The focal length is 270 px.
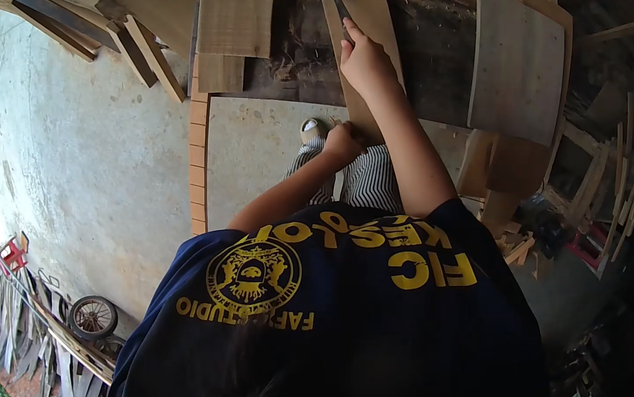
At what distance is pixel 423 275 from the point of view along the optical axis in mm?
223

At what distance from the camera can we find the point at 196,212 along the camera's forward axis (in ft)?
2.114

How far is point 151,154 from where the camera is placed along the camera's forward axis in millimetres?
1388

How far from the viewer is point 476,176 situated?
55.4 cm

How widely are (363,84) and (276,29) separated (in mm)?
265

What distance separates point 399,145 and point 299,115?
99.6 centimetres

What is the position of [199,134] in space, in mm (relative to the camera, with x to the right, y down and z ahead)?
(-261, -139, 544)

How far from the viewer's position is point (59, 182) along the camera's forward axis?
149.7cm

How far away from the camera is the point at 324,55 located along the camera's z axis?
0.482m

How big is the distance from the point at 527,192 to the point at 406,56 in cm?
44.3

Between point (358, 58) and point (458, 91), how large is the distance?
0.305 m

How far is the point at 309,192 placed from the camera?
17.48 inches

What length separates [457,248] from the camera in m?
0.256

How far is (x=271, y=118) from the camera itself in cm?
128.5

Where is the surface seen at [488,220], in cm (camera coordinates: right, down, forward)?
(45.0, 6.6, 59.7)

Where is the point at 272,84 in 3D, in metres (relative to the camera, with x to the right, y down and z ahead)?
(-0.089, -0.232, 0.509)

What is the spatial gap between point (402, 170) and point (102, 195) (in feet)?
6.728

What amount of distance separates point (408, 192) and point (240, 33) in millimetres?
415
